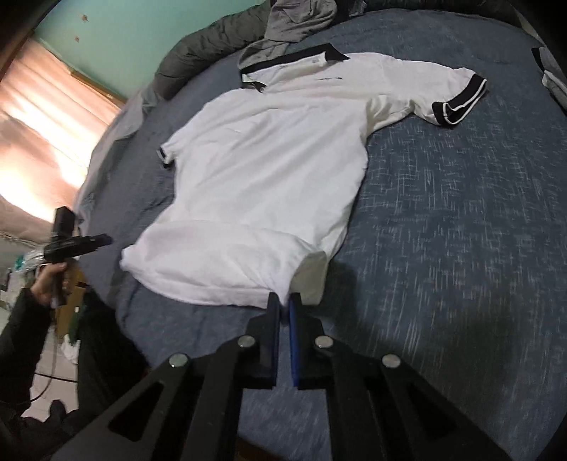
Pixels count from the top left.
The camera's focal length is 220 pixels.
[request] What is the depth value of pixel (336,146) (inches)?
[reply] Pixel (336,146) sits about 9.2 in away.
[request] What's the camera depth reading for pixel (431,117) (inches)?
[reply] 7.1 in from the camera.
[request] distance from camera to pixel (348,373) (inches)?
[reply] Depth: 2.4 in.
